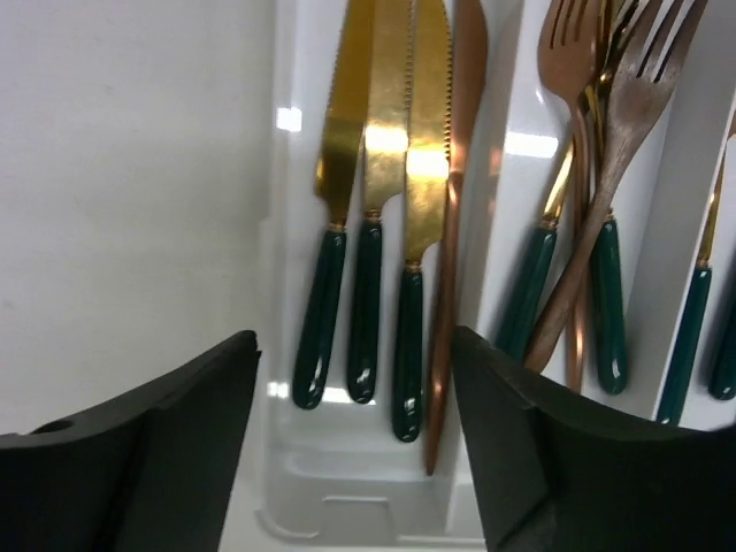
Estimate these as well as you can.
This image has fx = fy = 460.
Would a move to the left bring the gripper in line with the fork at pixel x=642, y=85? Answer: nope
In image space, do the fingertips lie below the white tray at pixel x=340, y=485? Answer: nope
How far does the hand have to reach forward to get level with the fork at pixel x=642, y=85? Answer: about 9.5 cm
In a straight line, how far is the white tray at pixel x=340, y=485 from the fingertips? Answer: about 10.4 cm
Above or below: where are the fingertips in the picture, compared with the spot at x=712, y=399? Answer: above
